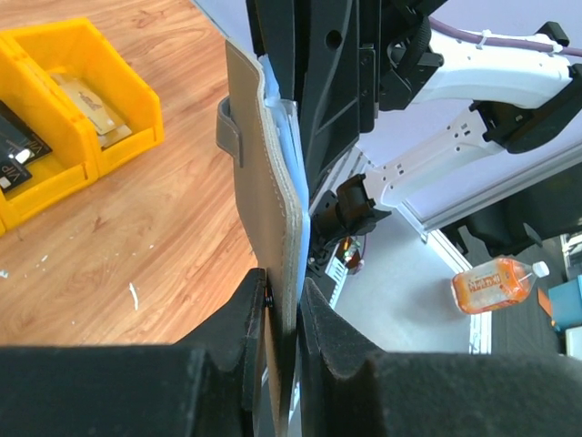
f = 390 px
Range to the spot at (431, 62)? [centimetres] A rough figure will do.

roughly 33 cm

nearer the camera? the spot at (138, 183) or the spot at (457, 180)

the spot at (138, 183)

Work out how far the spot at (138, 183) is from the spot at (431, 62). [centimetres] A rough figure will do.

roughly 40 cm

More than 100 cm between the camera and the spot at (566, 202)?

yes

